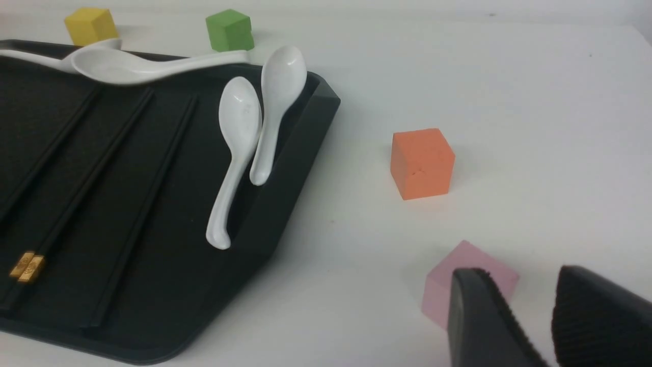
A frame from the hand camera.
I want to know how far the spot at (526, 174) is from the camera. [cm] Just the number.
35.5
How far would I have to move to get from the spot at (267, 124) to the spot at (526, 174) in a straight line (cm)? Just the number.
21.1
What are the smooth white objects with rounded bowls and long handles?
White spoons
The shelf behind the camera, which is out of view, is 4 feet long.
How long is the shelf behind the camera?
The shelf is 4 feet long.
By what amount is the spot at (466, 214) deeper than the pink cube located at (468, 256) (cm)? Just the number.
6.4
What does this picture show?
A black tray holding white spoons sits on a white surface with several colored cubes around it, and dark gripper fingers show at the lower right.
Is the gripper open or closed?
The gripper is open.
